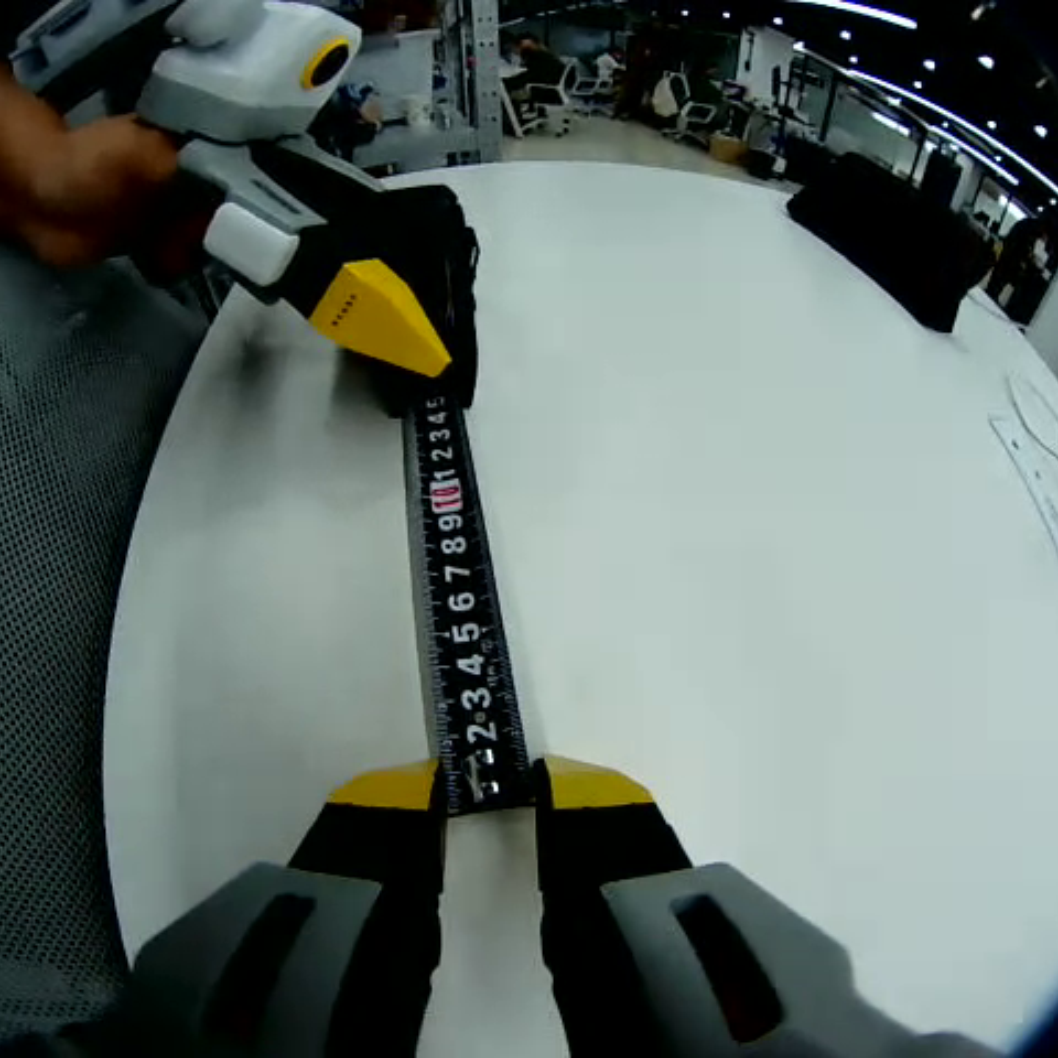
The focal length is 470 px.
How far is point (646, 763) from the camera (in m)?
0.123
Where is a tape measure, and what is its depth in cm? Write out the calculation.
Pixel: (466, 666)
Edges: (417, 611), (498, 597)
Span in the image = √((498 - 417)² + (611 - 597)²) = 82 px
Physical span ≈ 2.4 cm
Depth = focal length × physical span / span in the image = 470 × 2.4 / 82 = 13.8 cm
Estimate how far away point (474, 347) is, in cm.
17.3
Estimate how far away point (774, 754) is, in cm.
11.9
